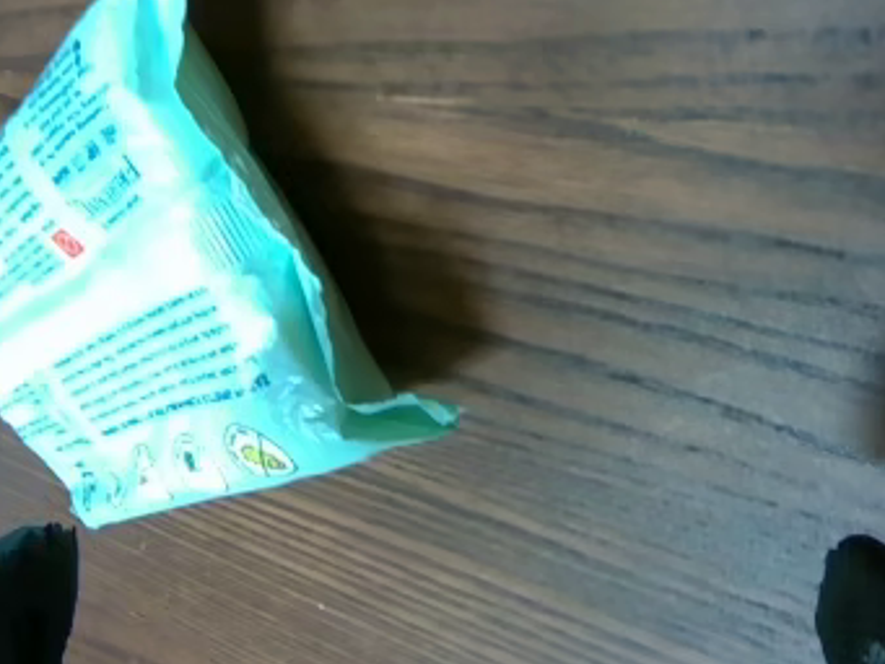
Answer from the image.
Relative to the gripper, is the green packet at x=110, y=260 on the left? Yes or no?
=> Yes
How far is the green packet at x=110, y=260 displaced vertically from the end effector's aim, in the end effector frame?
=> 0.018 m up
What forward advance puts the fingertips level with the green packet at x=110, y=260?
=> 0.046 m
